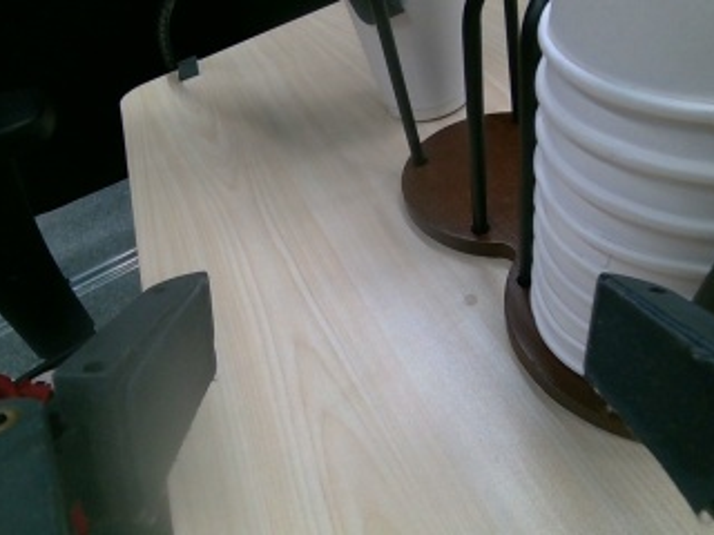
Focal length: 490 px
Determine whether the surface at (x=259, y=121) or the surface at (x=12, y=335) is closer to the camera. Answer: The surface at (x=259, y=121) is closest.
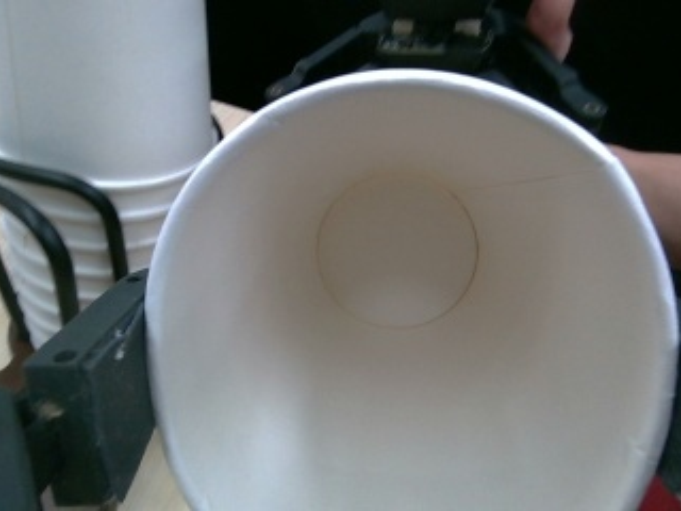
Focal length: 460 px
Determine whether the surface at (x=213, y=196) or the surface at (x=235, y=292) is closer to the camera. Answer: The surface at (x=213, y=196) is closest.
